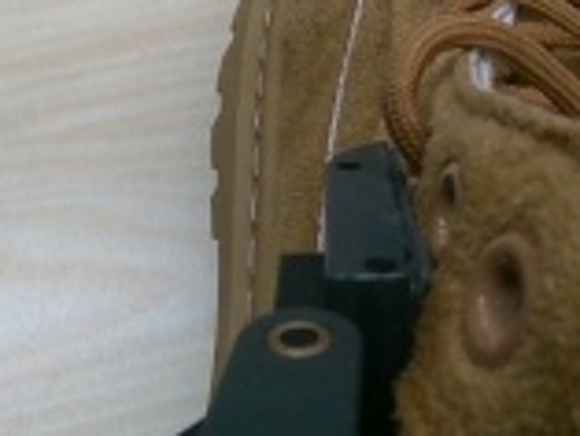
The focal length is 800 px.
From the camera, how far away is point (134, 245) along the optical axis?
23.7 cm

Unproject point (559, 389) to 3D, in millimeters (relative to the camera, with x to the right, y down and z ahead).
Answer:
(21, 13, 60)

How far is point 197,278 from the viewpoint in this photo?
0.234m

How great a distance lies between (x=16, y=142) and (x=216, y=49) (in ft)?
0.221

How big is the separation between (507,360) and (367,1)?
0.107 meters

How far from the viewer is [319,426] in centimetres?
6.5

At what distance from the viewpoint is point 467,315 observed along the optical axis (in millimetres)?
72

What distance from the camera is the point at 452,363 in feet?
0.234

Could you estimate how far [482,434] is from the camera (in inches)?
2.61

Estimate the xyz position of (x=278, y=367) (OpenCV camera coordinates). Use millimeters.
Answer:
(-1, 13, 72)

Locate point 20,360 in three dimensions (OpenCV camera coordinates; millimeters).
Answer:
(-72, 38, 226)

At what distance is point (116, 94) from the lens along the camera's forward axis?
0.253m

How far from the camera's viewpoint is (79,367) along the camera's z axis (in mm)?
226

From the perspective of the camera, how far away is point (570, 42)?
0.160 m

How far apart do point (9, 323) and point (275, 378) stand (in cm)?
17.6
